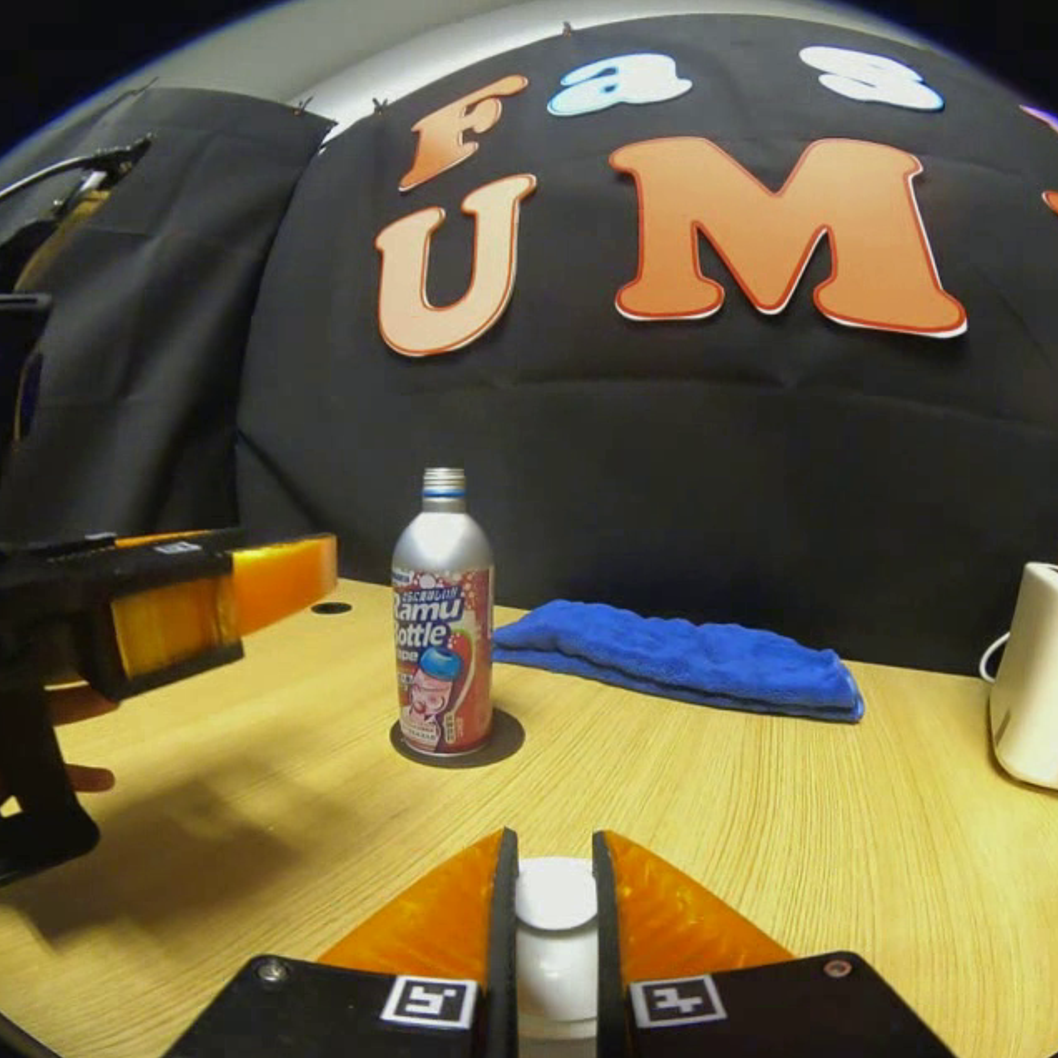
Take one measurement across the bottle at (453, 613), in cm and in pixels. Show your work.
Physical size ≈ 5.8 cm
Endpoints: (393, 613), (491, 613)
Apparent size = 491 − 393 = 98 px
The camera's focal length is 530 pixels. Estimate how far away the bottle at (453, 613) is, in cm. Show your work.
Distance = focal length × physical size ÷ apparent size = 530 × 5.8 ÷ 98 = 31.4 cm
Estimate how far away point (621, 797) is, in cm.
28.4
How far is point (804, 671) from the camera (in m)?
0.413
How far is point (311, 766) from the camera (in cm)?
29.8
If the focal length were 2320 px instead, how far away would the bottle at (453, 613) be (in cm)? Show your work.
Distance = focal length × physical size ÷ apparent size = 2320 × 5.8 ÷ 98 = 137.3 cm
